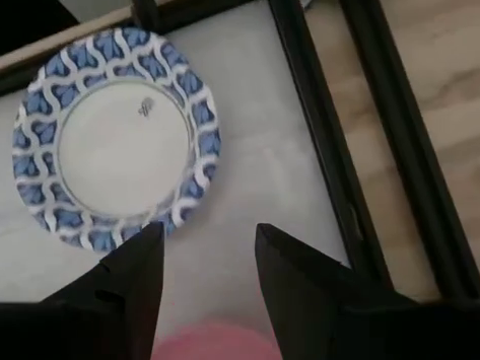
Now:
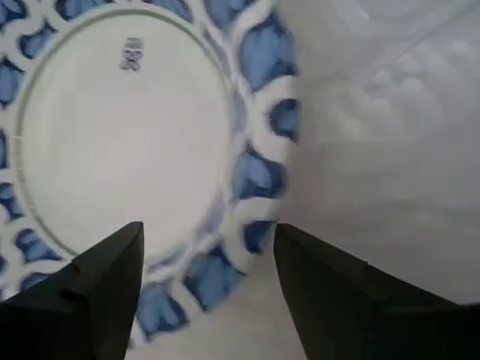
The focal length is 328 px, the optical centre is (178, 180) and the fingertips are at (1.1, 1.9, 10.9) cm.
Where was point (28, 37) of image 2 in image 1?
[91, 77]
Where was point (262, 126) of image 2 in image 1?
[200, 171]
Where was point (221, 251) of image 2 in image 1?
[169, 216]
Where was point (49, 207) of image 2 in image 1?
[75, 176]
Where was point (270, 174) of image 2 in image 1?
[198, 191]
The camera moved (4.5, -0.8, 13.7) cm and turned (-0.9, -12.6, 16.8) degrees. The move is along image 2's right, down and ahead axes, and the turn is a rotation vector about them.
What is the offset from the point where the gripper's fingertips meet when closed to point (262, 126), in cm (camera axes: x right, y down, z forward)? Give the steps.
Same point in image 1: (200, 171)
Lens distortion: small, but the parallax is too slight for a reliable depth
Estimated depth: about 9.4 cm
Right of the camera = (x - centre x) * depth / focal length = (262 - 178) * 9.4 / 328 = 2.4 cm
Down from the camera = (y - centre y) * depth / focal length = (126 - 180) * 9.4 / 328 = -1.5 cm
Offset = (right, down, depth) - fingertips = (2.4, -1.5, 9.4) - (1.1, 1.9, 10.9) = (1.3, -3.4, -1.5) cm
Between the fingers? no
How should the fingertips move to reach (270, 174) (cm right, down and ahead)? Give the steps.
Same point in image 1: (198, 191)
Lens distortion: small
Corrected for the turn = (198, 191) rotated by (0.9, 12.6, -16.8) degrees = (273, 169)
Shift in y = 169 - 174 = -5 px, too small to triangulate
Estimated depth: about 9.2 cm
Right of the camera = (x - centre x) * depth / focal length = (270 - 178) * 9.2 / 328 = 2.6 cm
Down from the camera = (y - centre y) * depth / focal length = (174 - 180) * 9.2 / 328 = -0.2 cm
Offset = (right, down, depth) - fingertips = (2.6, -0.2, 9.2) - (1.1, 1.9, 10.9) = (1.5, -2.1, -1.7) cm
Between the fingers? no
